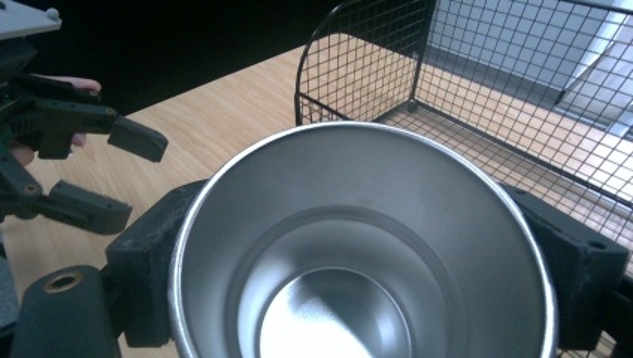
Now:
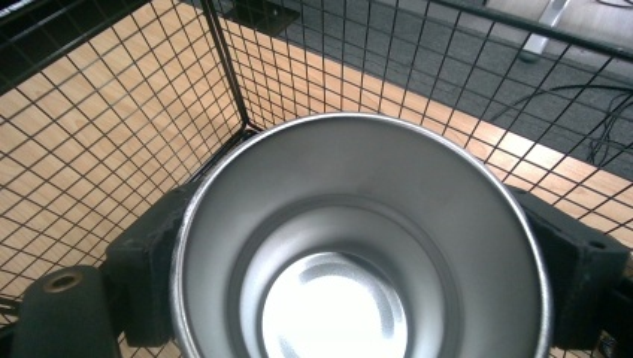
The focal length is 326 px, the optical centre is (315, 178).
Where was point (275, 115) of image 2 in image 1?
[428, 98]
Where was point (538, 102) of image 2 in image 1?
hidden
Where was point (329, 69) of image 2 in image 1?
[462, 82]
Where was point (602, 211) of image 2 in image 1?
out of view
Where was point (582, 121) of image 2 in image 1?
out of view
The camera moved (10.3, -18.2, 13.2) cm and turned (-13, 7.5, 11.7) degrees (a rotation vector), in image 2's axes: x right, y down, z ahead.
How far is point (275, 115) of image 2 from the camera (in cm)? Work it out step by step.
Match in image 1: (428, 98)
Lens distortion: small
Corrected for the turn = (428, 98) rotated by (13, -7.5, -11.7) degrees = (363, -1)
Disparity in y = -1 - 115 = -116 px
Pixels from centre = -1 - 178 = -179 px
Depth = (focal length * move down - pixels from centre * move ahead) / disparity = (326 * (-18.2) - (-179) * 13.2) / (-116) = (-5933.2 - (-2362.8)) / (-116) = -3570.4 / (-116) = 30.8 cm
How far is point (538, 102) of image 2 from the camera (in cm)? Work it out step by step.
Match in image 1: hidden, so can't triangulate
Depth by eye ≈ 112.4 cm
